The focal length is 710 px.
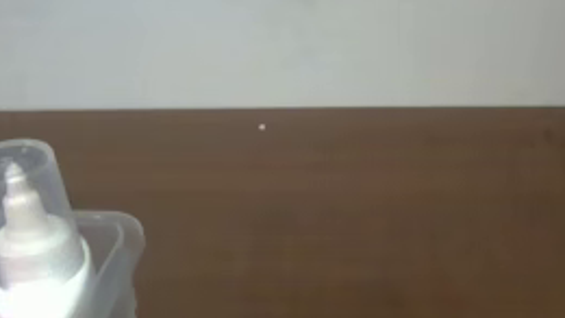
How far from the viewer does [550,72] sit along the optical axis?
59.2 cm

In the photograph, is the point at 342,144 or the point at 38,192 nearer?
the point at 38,192

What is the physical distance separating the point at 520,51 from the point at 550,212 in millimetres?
188

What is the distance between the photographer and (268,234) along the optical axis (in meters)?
0.459

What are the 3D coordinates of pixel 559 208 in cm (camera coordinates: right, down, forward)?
(18.6, 3.3, 45.6)

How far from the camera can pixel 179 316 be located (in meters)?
0.391

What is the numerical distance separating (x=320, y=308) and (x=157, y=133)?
0.278m

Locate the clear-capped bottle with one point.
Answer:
(22, 245)

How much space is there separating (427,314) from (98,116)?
0.391m

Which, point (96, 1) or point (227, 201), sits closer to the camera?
point (227, 201)

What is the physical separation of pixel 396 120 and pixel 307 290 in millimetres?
240

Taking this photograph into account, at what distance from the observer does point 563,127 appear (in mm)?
564

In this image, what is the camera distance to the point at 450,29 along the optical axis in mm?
589

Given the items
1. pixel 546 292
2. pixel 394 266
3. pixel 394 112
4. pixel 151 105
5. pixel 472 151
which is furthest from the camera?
pixel 151 105

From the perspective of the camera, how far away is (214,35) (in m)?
0.625

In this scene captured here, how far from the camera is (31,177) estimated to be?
24.5 cm

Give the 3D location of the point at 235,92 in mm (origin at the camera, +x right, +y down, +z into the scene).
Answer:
(-40, -59, 645)

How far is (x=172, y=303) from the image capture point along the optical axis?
401 millimetres
